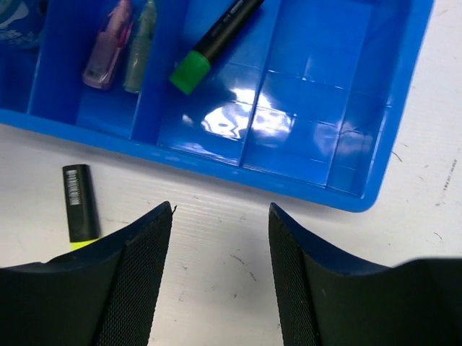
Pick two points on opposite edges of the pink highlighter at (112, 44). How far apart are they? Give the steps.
Actual size ≈ 2.3 cm
Edges: (97, 38), (123, 48)
Apparent size = sqrt((123 - 97)^2 + (48 - 38)^2) = 28 px
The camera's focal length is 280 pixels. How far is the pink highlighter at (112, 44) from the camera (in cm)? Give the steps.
Distance = focal length * actual size / apparent size = 280 * 2.3 / 28 = 23.0 cm
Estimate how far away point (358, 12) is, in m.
0.247
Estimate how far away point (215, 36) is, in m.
0.237
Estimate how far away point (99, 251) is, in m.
0.082
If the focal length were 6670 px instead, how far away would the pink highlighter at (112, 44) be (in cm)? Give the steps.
Distance = focal length * actual size / apparent size = 6670 * 2.3 / 28 = 547.9 cm
